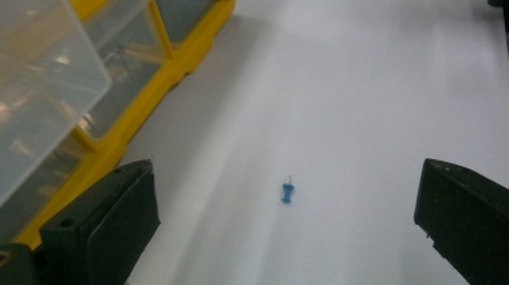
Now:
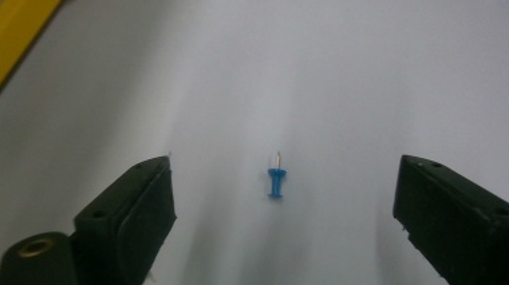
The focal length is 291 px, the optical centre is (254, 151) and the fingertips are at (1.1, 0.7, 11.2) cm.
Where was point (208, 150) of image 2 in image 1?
[245, 174]
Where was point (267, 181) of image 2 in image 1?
[281, 193]
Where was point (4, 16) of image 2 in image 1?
[146, 96]
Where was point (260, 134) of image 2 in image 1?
[279, 164]
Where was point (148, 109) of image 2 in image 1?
[212, 150]
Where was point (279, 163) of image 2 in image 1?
[290, 181]
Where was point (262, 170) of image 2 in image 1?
[279, 185]
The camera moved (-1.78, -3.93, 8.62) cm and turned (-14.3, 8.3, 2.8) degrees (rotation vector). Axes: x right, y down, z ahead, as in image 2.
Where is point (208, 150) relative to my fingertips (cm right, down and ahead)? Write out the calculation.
Same point in image 1: (245, 174)
Lens distortion: small
Corrected for the turn = (245, 174) rotated by (14.3, -8.3, -2.8) degrees = (201, 102)
Disparity in y = 102 − 150 = -48 px
Pixels from centre = 102 − 151 = -49 px
Depth = (focal length × move down − pixels from centre × move ahead) / disparity = (291 × (-3.93) − (-49) × 8.62) / (-48) = (-1143.63 − (-422.38)) / (-48) = -721.25 / (-48) = 15.0 cm
Right of the camera = (x − centre x) × depth / focal length = (208 − 254) × 15.0 / 291 = -2.4 cm
Down from the camera = (y − centre y) × depth / focal length = (150 − 151) × 15.0 / 291 = -0.1 cm
From the fingertips = (right, down, depth) − fingertips = (-2.4, -0.1, 15.0) − (1.1, 0.7, 11.2) = (-3.5, -0.8, 3.8) cm
Would closing now pinch that exact spot? no
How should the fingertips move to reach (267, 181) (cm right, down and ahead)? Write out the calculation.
Same point in image 1: (281, 193)
Lens distortion: small
Corrected for the turn = (281, 193) rotated by (14.3, -8.3, -2.8) degrees = (239, 120)
Disparity in y = 120 − 181 = -61 px
Pixels from centre = 120 − 151 = -31 px
Depth = (focal length × move down − pixels from centre × move ahead) / disparity = (291 × (-3.93) − (-31) × 8.62) / (-61) = (-1143.63 − (-267.22)) / (-61) = -876.41 / (-61) = 14.4 cm
Right of the camera = (x − centre x) × depth / focal length = (267 − 254) × 14.4 / 291 = 0.6 cm
Down from the camera = (y − centre y) × depth / focal length = (181 − 151) × 14.4 / 291 = 1.5 cm
From the fingertips = (right, down, depth) − fingertips = (0.6, 1.5, 14.4) − (1.1, 0.7, 11.2) = (-0.5, 0.8, 3.2) cm
Would closing now pinch that exact spot? no
